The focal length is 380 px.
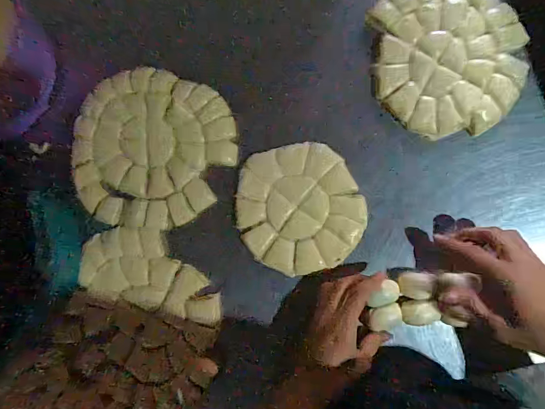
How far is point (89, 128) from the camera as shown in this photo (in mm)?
560

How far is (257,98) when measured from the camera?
0.527 m

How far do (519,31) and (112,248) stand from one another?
23.86 inches

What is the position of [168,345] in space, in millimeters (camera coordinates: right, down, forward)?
(-140, 190, 504)

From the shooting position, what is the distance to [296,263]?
49.7cm

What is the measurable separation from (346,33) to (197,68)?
210mm

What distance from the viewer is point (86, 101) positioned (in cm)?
55.3

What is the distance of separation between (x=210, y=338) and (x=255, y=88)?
1.140ft

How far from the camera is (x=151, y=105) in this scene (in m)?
0.549

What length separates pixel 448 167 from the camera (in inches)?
19.15

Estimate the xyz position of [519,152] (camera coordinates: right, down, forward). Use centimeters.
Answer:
(30.3, -6.4, 47.7)

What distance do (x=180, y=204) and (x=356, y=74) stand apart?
296 millimetres

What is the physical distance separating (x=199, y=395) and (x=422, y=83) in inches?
19.41

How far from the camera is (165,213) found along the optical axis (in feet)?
1.748

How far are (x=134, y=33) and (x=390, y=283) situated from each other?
18.84 inches

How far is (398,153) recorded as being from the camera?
0.499 meters

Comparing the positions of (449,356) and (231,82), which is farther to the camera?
(231,82)

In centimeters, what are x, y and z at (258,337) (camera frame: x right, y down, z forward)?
(-1.8, 17.4, 49.3)

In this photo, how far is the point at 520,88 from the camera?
0.478m

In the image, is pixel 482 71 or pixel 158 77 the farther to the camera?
pixel 158 77
